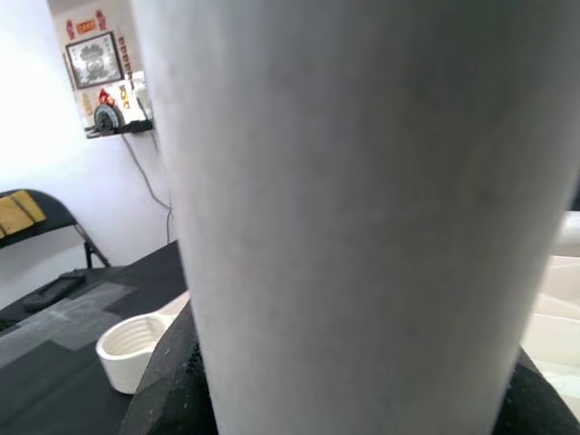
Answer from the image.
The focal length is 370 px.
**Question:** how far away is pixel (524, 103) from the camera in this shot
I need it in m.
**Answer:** Approximately 0.045 m.

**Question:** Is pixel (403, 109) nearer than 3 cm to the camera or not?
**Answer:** No.

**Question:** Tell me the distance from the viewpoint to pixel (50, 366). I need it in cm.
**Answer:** Maybe 31.6 cm.

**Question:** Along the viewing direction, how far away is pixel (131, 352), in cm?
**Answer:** 29.0 cm, roughly.

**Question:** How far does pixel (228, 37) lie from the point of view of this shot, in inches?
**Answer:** It's 1.7 in away.

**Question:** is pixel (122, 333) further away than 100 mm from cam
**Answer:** Yes.

